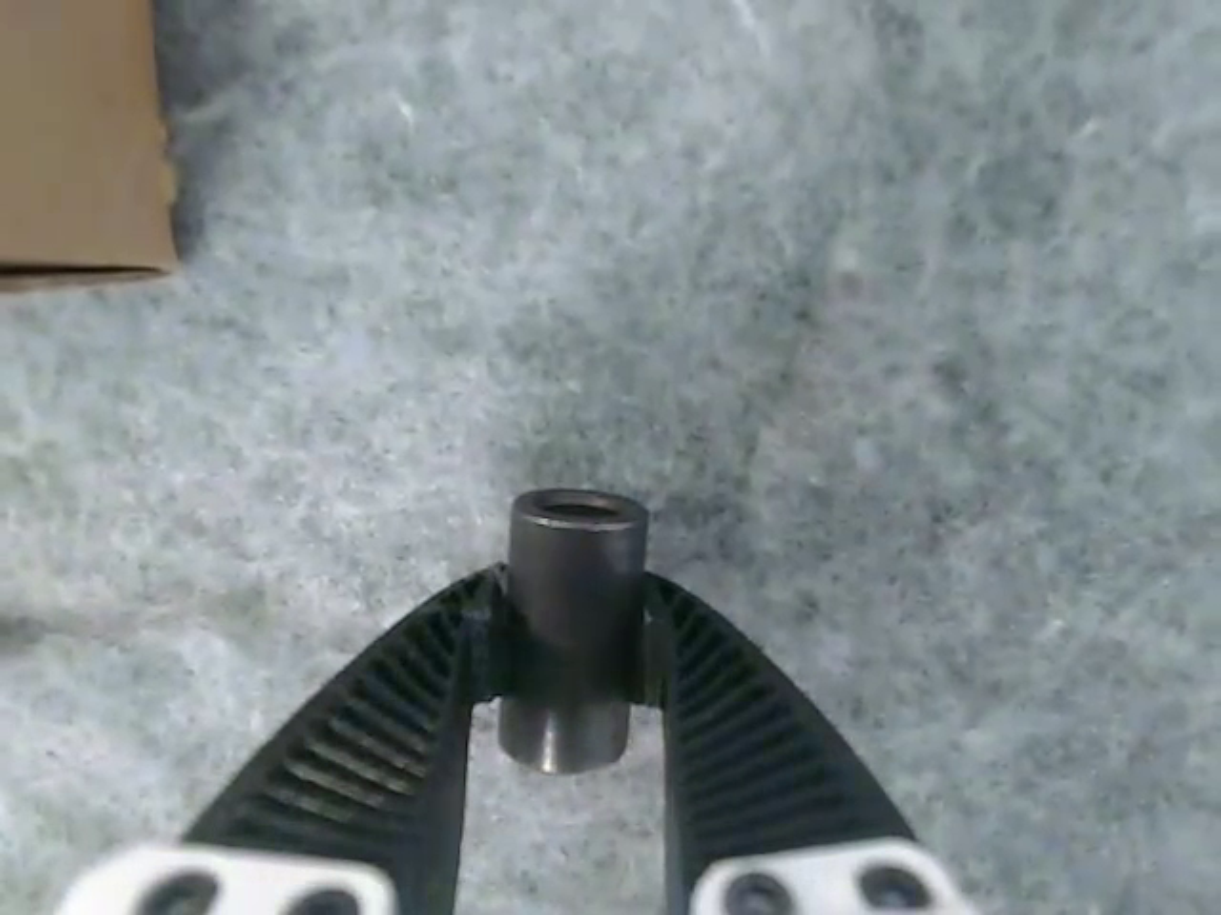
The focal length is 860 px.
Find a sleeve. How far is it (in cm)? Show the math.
Position in the image: (577, 574)
Opposite edges: (570, 773), (578, 491)
Span in pixels = √((578 - 570)² + (773 - 491)²) = 282 px
True span ≈ 3.8 cm
Distance = focal length × true span / span in pixels = 860 × 3.8 / 282 = 11.6 cm
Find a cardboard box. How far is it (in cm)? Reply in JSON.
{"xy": [77, 134], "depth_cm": 10.7}
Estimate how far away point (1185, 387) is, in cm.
12.3
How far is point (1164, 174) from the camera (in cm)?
11.7
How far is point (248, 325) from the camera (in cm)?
13.0
